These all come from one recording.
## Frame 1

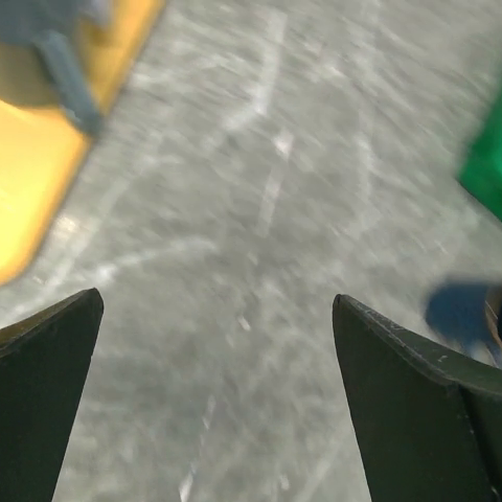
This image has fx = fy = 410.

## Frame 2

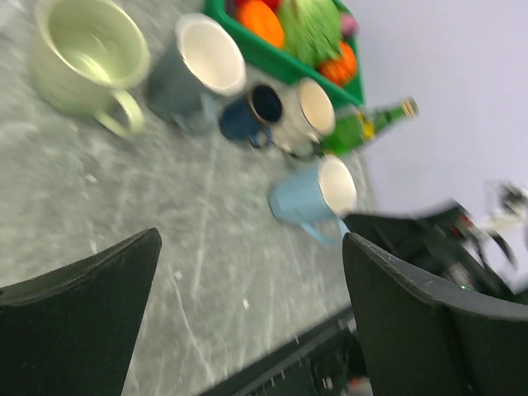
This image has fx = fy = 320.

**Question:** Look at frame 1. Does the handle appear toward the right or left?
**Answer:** left

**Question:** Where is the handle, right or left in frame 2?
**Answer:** left

